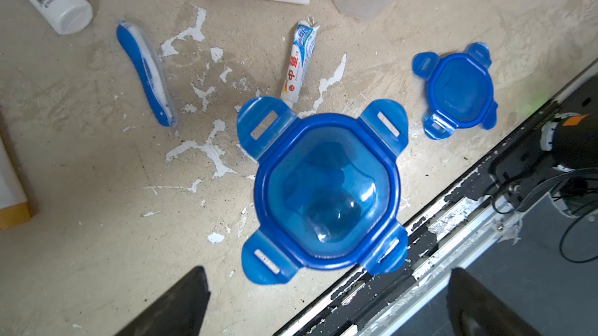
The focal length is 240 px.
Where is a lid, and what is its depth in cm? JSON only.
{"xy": [463, 105], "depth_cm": 29.6}
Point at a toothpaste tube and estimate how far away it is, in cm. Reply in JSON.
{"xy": [304, 37], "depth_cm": 26.7}
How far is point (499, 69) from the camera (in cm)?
31.3
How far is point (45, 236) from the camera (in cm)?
25.2
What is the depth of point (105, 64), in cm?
25.4
